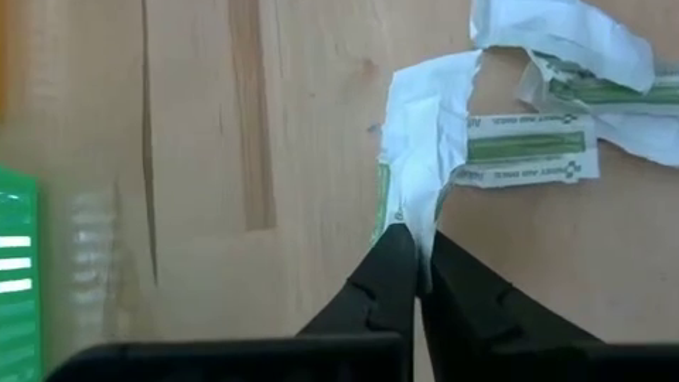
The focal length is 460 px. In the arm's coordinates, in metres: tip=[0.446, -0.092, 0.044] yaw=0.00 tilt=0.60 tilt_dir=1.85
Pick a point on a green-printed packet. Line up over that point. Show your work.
Green-printed packet: at (406, 211)
Going straight down, the gripper lands at: (430, 252)
Error right in the picture ≈ -0.003 m
Error up in the picture ≈ 0.008 m
Picture right, in the arm's axes = (cos(yaw), sin(yaw)) = (cos(0.00), sin(0.00)) = (1.000, 0.000)
Picture up, in the arm's axes = (-sin(yaw), cos(yaw)) = (0.000, 1.000)
Move = error right × picture right + error up × picture up = -0.003 × (1.000, 0.000) + 0.008 × (0.000, 1.000) = (-0.003, 0.008) m
New position = tip + move = (0.446, -0.092) + (-0.003, 0.008) = (0.443, -0.084) m
Length of the move = √((-0.003)² + 0.008²) = 0.009 m
Lined up before moving (within 0.02 m)? 0.009 < 0.02, so yes
